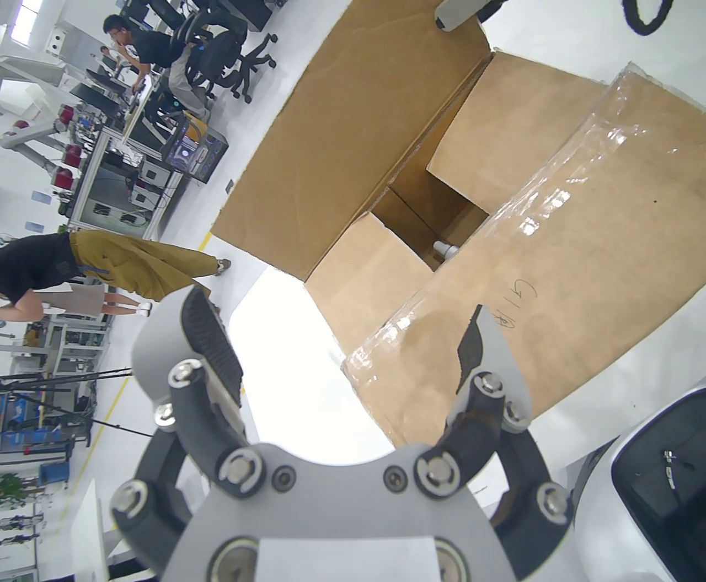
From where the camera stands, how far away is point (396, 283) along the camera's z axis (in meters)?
0.246

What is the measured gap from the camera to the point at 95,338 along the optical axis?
3.916 meters

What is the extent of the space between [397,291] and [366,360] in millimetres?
72

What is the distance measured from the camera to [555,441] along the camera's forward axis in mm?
273

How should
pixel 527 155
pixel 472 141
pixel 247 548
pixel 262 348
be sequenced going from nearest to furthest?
1. pixel 247 548
2. pixel 527 155
3. pixel 472 141
4. pixel 262 348

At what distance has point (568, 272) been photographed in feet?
0.538

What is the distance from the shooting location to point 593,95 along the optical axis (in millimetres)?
178

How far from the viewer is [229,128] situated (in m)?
2.579

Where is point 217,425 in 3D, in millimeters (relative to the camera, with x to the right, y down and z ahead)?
(-34, 36, 70)

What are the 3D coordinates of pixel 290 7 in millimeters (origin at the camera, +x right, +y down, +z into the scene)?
(-506, -2761, 2352)

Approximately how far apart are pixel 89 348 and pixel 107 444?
5.109 ft

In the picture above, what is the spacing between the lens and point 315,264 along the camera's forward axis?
1.107 ft

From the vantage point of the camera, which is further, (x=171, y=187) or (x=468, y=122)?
(x=171, y=187)

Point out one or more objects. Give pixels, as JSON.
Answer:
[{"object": "white cap", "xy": [446, 249]}]

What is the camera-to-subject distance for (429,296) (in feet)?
0.718

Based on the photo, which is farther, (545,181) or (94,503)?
(94,503)

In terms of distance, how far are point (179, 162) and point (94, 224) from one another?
139.0cm

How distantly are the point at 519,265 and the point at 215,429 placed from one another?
0.202 metres
